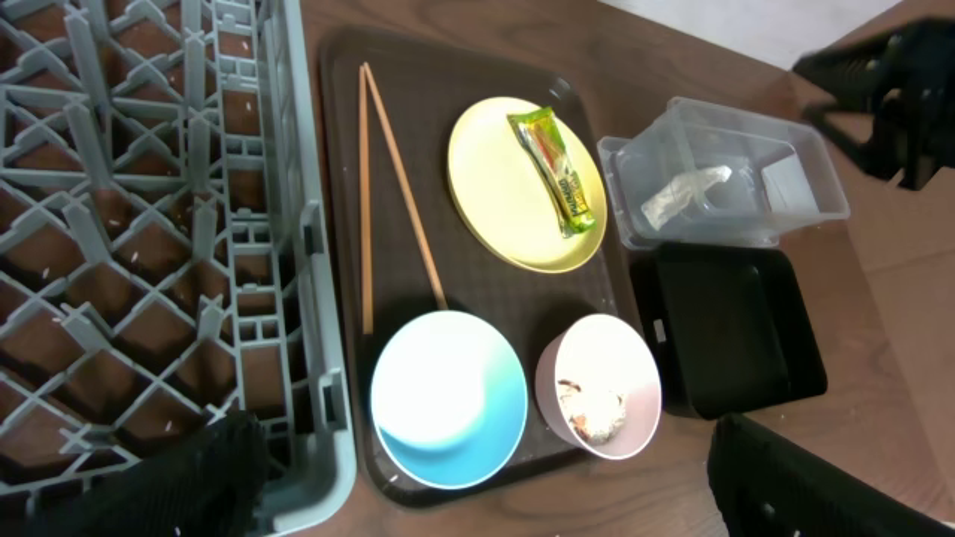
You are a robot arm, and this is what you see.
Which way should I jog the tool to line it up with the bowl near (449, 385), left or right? left
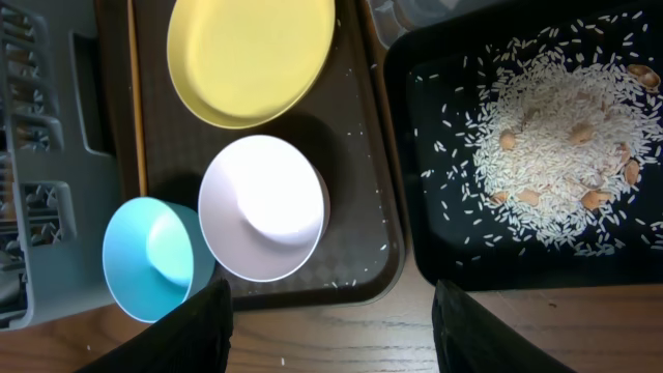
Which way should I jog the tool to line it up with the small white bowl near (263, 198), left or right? left
